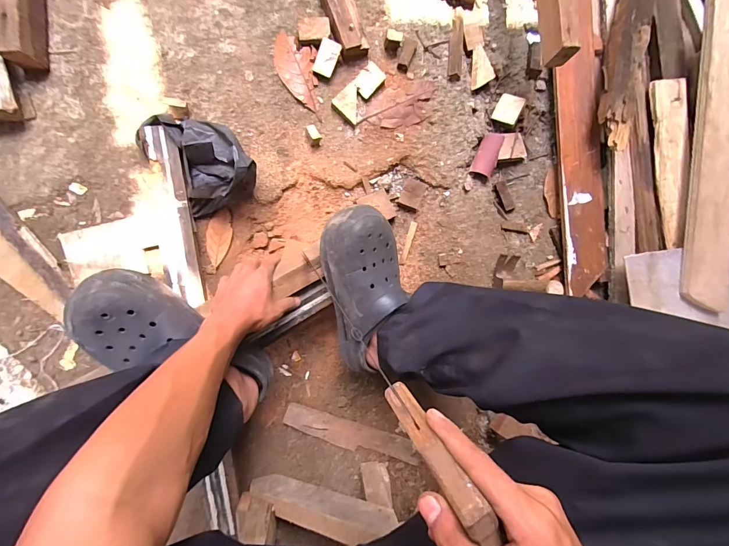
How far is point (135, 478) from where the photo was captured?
0.23 metres

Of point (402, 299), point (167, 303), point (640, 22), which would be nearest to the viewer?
point (167, 303)

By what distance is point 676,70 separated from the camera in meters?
0.74

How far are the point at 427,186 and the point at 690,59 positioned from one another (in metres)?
0.61

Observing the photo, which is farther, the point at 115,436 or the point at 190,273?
the point at 190,273

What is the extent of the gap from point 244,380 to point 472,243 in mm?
497

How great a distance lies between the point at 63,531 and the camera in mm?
193

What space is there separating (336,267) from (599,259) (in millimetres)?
557

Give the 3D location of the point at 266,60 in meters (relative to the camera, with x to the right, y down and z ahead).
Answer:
(-0.181, -0.395, 0.667)

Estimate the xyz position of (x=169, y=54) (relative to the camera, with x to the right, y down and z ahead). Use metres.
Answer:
(-0.346, -0.388, 0.637)

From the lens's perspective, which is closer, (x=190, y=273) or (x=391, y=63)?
(x=190, y=273)

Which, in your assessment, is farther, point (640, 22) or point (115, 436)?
point (640, 22)

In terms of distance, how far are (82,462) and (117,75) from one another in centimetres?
67.1

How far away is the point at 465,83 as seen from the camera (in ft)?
2.40

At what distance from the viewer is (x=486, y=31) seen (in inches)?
29.37

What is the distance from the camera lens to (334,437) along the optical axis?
68.3 cm

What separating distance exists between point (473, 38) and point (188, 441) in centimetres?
84.1

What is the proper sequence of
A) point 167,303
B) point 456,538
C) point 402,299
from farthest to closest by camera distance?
point 402,299, point 167,303, point 456,538

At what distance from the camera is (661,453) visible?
255 mm

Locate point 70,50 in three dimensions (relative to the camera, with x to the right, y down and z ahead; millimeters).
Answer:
(-504, -382, 615)

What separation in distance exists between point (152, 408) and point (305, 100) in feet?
1.94

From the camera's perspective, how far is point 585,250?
0.72m

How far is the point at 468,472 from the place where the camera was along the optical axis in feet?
0.75
